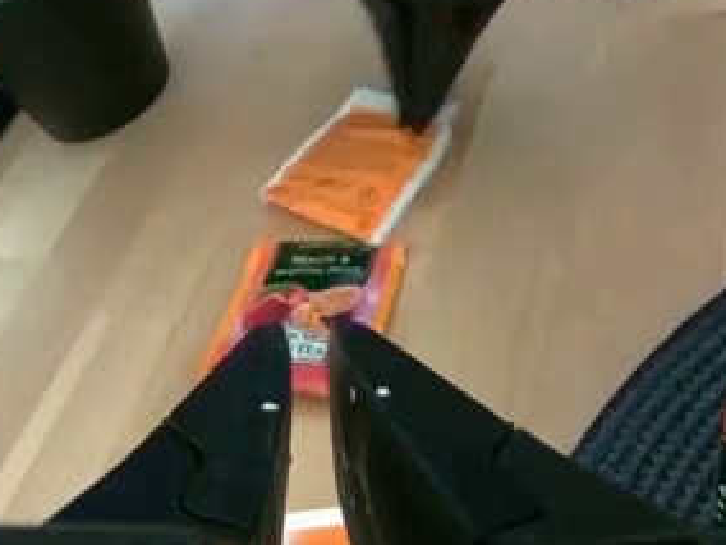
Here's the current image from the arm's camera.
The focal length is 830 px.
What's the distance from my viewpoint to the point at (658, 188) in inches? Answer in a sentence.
It's about 12.1 inches away.
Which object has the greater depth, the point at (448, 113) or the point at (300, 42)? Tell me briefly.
the point at (300, 42)
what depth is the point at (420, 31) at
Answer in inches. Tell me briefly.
13.1 inches.
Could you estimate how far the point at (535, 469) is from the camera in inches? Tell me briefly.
Approximately 2.9 inches.
